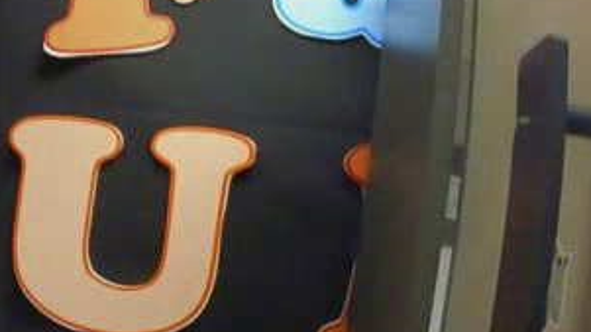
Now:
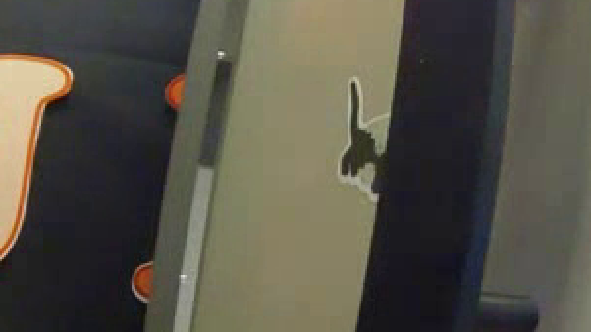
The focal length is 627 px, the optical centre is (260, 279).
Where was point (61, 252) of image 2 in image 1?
[251, 313]
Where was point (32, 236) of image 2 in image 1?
[222, 299]
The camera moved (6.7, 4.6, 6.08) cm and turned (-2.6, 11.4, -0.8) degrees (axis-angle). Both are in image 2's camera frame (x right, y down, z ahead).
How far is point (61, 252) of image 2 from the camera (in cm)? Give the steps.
Match in image 1: (251, 313)
Lens distortion: too large to triangulate
Estimated depth ≈ 70.1 cm
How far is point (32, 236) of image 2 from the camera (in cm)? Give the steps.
Match in image 1: (222, 299)
Lens distortion: too large to triangulate
Estimated depth ≈ 69.2 cm
